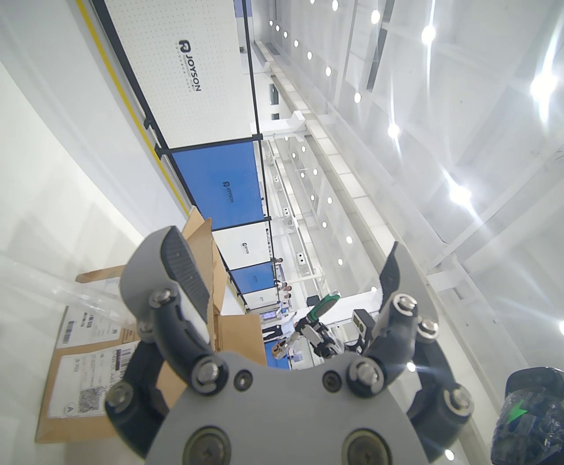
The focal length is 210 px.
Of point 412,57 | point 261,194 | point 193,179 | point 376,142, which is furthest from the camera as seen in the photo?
point 376,142

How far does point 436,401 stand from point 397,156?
19.822ft

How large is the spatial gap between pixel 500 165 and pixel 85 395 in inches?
196.96

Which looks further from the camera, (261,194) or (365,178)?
(365,178)

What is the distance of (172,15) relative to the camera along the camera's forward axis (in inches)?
59.49

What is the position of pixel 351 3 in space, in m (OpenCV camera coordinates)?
(1.588, -5.750, 4.848)

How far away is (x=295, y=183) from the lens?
8.408 meters

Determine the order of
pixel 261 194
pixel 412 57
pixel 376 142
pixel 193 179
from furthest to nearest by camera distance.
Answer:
pixel 376 142 → pixel 412 57 → pixel 261 194 → pixel 193 179

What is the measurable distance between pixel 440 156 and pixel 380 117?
198.9 cm

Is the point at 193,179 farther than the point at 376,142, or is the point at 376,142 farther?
the point at 376,142

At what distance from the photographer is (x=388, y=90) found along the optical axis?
194.85 inches

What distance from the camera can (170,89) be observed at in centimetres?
190.5

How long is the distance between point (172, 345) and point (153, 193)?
2.414 meters

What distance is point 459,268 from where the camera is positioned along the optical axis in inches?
164.37

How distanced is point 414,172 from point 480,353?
4069mm

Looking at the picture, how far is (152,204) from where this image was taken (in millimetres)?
2001

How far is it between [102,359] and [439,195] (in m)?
5.442

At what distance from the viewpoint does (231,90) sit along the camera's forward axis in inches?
79.19

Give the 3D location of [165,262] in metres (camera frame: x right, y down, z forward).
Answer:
(-0.053, 0.013, 0.090)

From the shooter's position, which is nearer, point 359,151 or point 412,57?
point 412,57

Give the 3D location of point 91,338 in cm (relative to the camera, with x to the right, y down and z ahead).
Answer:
(-27.4, 14.8, 27.6)

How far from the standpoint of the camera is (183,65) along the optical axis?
178.9cm

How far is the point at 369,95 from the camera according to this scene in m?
5.483
